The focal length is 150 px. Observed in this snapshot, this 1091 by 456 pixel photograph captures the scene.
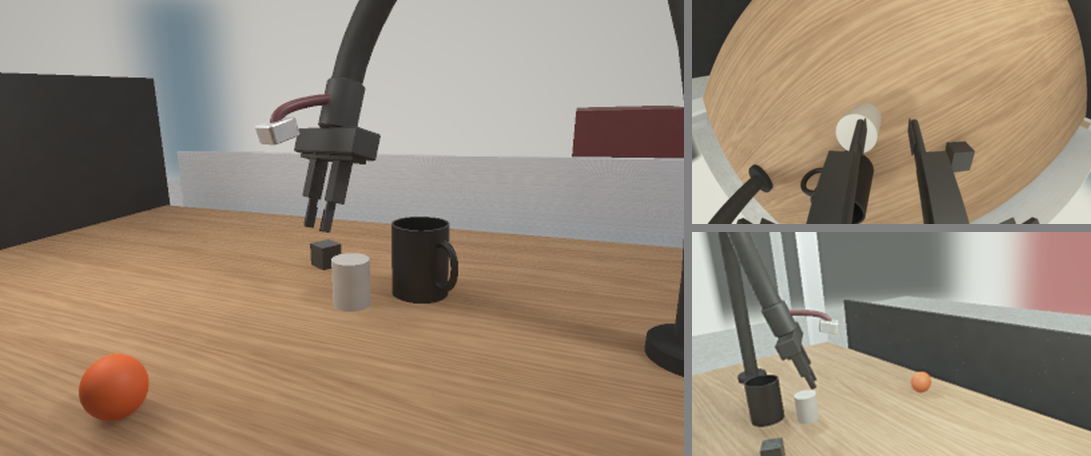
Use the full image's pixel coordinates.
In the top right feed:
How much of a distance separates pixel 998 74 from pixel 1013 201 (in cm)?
47.1

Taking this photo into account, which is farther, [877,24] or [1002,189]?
[1002,189]

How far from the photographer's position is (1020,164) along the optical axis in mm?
259

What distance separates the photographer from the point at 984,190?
0.276 meters

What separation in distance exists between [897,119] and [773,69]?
9.96 inches

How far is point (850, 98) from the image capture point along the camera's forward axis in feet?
0.737

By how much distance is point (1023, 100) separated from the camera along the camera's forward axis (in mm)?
219

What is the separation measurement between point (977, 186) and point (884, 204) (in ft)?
0.707

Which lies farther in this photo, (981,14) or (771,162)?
(771,162)

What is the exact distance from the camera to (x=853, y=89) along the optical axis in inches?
8.71

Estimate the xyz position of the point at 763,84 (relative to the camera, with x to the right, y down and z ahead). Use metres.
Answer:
(-0.262, -0.057, 0.218)

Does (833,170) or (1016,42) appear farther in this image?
(1016,42)

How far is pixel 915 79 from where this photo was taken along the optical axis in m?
0.216

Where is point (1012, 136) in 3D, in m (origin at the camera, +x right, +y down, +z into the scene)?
(0.258, 0.051, 0.239)

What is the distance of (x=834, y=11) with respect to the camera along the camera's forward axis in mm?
189

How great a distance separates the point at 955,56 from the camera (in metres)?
0.205

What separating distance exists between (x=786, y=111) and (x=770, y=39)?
5.99 inches
